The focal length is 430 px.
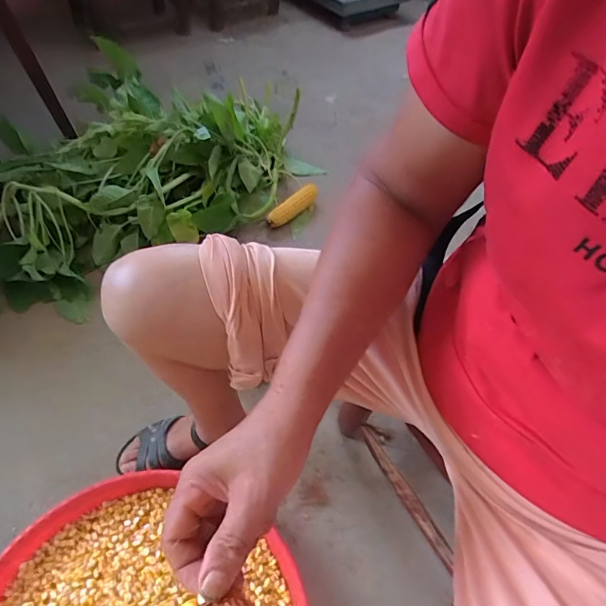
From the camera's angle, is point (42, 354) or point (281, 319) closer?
point (281, 319)

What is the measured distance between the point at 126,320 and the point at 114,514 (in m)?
0.454

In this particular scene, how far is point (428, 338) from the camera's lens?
15.75 inches

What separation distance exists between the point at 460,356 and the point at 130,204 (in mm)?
866

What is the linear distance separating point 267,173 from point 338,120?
0.457 m

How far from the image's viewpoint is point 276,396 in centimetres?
30.0

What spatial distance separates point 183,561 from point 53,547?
526mm

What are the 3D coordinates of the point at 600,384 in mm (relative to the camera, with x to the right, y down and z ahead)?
(166, 45, 238)

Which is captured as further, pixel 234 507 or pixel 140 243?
pixel 140 243

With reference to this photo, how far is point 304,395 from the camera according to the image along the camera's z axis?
0.299m

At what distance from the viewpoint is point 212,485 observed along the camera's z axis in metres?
0.274

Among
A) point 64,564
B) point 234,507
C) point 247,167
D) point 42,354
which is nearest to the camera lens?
point 234,507

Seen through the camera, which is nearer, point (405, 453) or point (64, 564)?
point (64, 564)

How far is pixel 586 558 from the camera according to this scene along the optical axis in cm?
30.8

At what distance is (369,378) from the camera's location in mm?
442

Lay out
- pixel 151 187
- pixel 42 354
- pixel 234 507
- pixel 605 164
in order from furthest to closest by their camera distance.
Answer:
pixel 151 187
pixel 42 354
pixel 234 507
pixel 605 164

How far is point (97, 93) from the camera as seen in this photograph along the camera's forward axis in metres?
1.096

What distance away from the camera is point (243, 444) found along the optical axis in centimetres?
28.0

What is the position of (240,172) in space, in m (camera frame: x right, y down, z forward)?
(-0.164, -0.343, 1.122)

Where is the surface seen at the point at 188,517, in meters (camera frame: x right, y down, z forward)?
(-0.074, 0.137, 0.272)

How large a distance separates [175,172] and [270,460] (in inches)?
36.87

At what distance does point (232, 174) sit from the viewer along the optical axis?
1.107 meters

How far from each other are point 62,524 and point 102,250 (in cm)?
57.9
